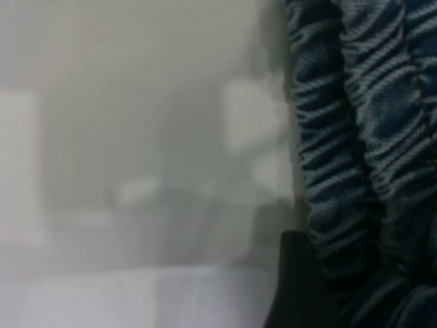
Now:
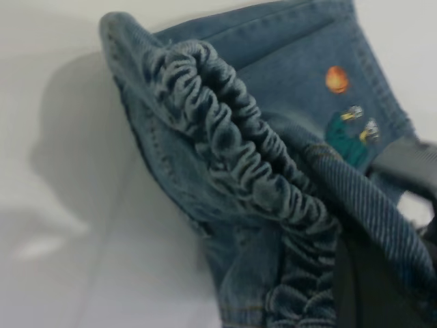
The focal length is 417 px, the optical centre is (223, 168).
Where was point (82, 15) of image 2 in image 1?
out of view
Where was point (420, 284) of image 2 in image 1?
on the gripper
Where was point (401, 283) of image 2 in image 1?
on the gripper
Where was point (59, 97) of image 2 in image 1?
out of view
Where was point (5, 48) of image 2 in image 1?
out of view
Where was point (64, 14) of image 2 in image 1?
out of view
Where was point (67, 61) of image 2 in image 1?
out of view
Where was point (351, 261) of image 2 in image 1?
on the gripper
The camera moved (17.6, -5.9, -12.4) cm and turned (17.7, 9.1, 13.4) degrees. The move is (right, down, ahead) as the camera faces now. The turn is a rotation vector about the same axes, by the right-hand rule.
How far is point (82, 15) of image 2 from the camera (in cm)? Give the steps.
Same point in image 1: out of view, so can't triangulate
Depth by eye: about 33.0 cm
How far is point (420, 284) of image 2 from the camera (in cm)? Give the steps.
Same point in image 1: it moves with the camera, so can't triangulate
Depth by eye: about 9.7 cm
